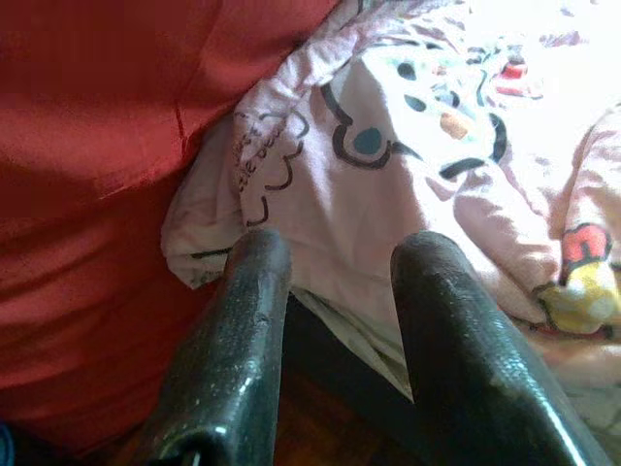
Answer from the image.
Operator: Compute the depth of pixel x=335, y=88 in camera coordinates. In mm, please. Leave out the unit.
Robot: 356
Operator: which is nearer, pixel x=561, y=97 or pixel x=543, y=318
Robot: pixel x=543, y=318
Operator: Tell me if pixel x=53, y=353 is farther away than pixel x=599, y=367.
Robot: yes
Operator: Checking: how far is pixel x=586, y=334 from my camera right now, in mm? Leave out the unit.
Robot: 241
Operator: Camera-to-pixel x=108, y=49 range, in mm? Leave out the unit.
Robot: 216
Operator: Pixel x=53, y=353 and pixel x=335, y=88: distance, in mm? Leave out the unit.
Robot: 383
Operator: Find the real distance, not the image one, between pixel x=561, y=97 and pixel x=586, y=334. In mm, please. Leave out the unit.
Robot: 260
